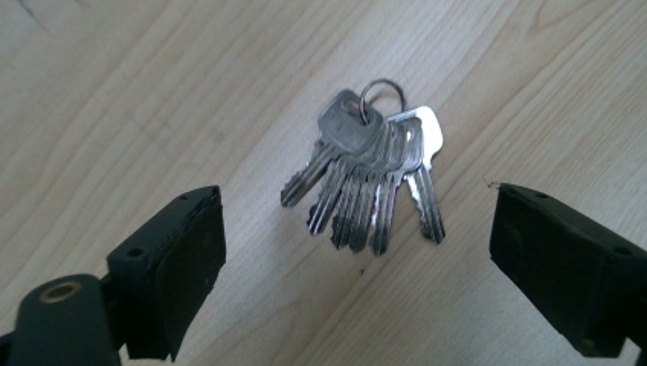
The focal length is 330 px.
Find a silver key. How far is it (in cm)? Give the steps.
Pixel: (347, 134)
Edges: (281, 201), (357, 114)
Span in pixels = √((357 - 281)² + (201 - 114)²) = 116 px
Actual span ≈ 4.7 cm
Distance from the camera = focal length · actual span / span in pixels = 330 · 4.7 / 116 = 13.4 cm
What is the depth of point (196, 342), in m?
0.135
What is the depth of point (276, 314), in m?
0.132
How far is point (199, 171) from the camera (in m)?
0.141
